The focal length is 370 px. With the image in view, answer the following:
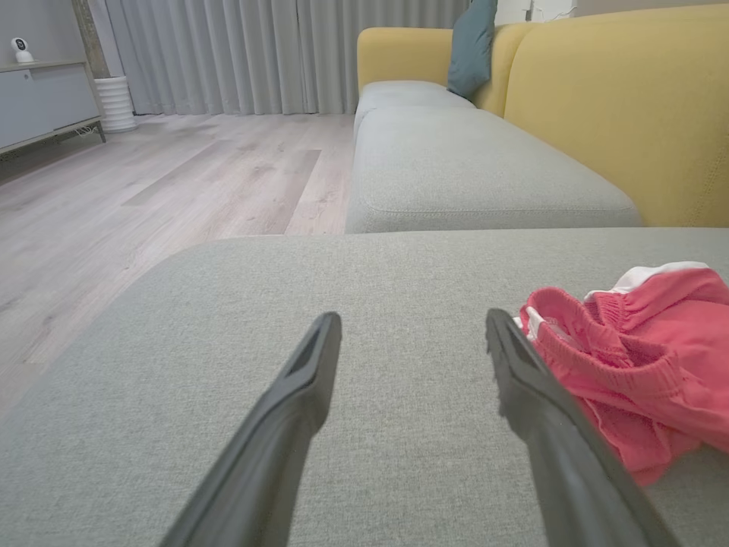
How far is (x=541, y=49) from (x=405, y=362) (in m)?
1.336

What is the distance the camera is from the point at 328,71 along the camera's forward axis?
345.5 cm

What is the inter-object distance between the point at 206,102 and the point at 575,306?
13.289 ft

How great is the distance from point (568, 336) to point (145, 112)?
4328 millimetres

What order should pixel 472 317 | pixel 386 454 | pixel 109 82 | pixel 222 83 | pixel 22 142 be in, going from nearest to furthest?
1. pixel 386 454
2. pixel 472 317
3. pixel 22 142
4. pixel 109 82
5. pixel 222 83

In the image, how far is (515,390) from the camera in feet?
0.251

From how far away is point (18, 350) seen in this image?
90.1 centimetres

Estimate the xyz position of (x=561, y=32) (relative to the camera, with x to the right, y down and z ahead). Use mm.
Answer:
(601, -743, 1080)

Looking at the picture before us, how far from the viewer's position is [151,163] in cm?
220.8

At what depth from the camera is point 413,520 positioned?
0.608 ft

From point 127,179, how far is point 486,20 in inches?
72.94

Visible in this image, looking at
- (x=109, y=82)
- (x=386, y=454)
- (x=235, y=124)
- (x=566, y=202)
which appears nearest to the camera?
(x=386, y=454)

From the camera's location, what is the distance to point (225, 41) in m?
3.358

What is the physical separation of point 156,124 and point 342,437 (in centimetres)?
369.9

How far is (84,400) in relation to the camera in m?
0.280

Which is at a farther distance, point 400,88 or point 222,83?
point 222,83

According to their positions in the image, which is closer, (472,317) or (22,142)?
(472,317)

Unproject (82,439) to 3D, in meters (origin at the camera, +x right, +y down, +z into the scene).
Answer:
(-0.181, 0.107, 0.249)

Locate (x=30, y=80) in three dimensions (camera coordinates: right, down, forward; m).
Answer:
(-1.754, -1.018, 2.111)

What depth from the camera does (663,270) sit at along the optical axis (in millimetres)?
232

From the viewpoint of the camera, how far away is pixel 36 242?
4.553 feet

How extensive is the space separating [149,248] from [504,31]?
166.9 centimetres

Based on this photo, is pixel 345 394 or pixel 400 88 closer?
pixel 345 394
